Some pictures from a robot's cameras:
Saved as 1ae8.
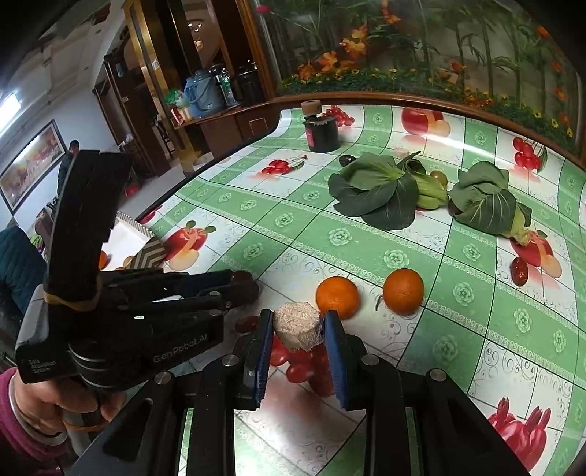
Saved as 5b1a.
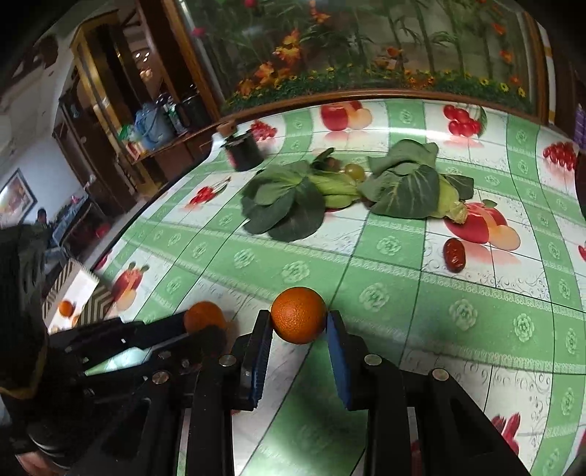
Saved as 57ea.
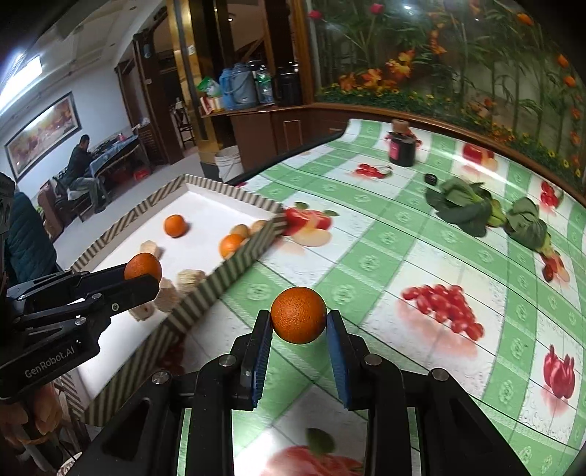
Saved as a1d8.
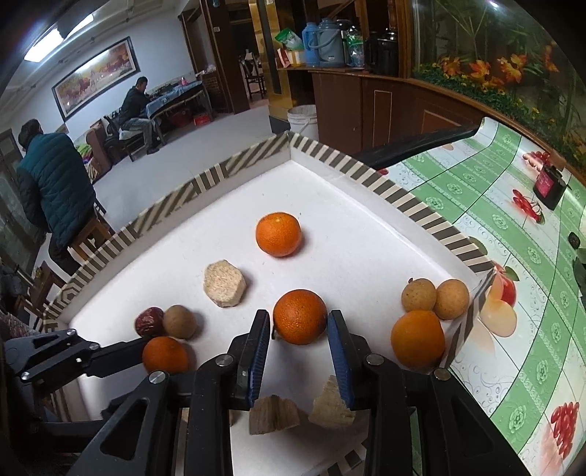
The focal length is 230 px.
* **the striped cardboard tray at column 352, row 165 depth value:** 0.171 m
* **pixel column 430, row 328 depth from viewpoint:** 0.099 m
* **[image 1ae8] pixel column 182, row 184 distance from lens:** 0.395 m
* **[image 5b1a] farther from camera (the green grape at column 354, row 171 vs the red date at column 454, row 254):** The green grape
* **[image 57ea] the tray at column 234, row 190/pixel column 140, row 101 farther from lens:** Pixel column 140, row 101
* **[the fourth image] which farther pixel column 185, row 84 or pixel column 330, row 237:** Pixel column 185, row 84
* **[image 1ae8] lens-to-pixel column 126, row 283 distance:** 0.128 m
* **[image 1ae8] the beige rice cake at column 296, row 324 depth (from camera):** 0.111 m
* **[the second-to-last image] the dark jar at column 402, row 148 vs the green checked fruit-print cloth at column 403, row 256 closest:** The green checked fruit-print cloth
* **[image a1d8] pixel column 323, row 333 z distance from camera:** 0.132 m
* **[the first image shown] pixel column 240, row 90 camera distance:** 1.099 m
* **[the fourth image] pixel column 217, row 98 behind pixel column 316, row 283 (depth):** 2.623 m
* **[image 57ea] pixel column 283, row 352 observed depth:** 0.175 m
